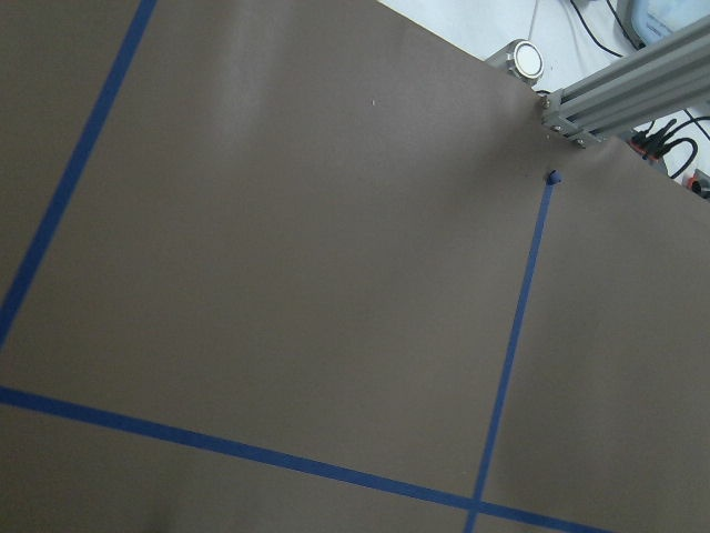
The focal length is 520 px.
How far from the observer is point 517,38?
2.168 ft

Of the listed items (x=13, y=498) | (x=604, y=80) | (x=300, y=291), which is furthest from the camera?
(x=604, y=80)

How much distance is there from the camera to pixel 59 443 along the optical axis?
33.4cm

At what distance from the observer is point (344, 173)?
0.434 meters

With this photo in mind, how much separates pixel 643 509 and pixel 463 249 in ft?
1.163

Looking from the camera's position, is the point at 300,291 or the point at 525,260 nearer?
the point at 300,291

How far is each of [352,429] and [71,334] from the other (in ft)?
0.718

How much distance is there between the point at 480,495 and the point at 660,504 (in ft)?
0.812

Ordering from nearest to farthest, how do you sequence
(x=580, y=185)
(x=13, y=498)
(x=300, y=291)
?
(x=13, y=498), (x=300, y=291), (x=580, y=185)

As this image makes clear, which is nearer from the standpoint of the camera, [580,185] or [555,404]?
[555,404]

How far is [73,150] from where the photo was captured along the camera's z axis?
13.80 inches

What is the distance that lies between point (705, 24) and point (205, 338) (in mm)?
436

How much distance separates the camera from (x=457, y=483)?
45.7 cm

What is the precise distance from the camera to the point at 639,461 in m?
0.553

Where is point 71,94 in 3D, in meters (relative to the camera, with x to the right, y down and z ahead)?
(-0.195, -0.120, 0.353)

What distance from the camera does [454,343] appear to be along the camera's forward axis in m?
0.466

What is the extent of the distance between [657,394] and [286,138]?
0.487 m

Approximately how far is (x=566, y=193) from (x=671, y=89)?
0.137 metres

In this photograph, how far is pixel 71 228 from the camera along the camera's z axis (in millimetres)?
346

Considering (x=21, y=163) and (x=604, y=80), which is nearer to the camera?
(x=21, y=163)

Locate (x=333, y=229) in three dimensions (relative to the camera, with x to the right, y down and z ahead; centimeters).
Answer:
(-1.8, -3.3, 42.6)

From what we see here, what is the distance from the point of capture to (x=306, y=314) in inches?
16.17

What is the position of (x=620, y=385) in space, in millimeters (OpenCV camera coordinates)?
(283, 124, 549)
